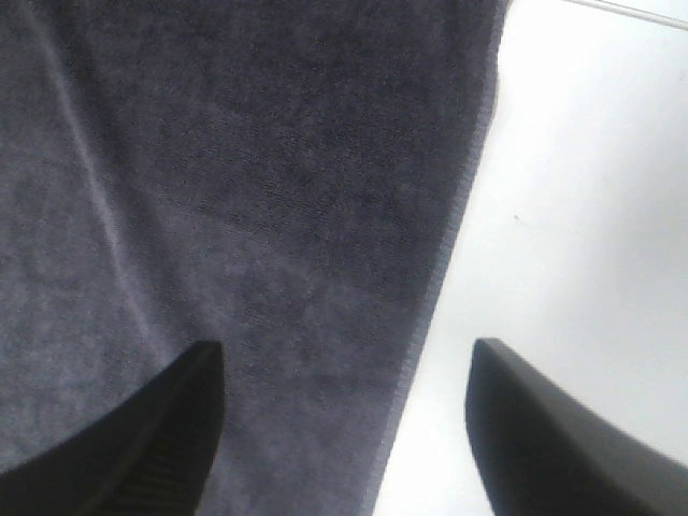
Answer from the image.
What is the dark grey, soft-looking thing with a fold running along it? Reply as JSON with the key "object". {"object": "towel"}
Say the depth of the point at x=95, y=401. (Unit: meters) 0.25
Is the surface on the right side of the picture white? Yes, it's white.
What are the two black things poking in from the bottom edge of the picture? They are the fingers of the gripper.
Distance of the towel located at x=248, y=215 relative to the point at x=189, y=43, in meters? 0.08
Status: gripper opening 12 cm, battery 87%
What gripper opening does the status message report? 12 cm
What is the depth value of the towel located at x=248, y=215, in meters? 0.23
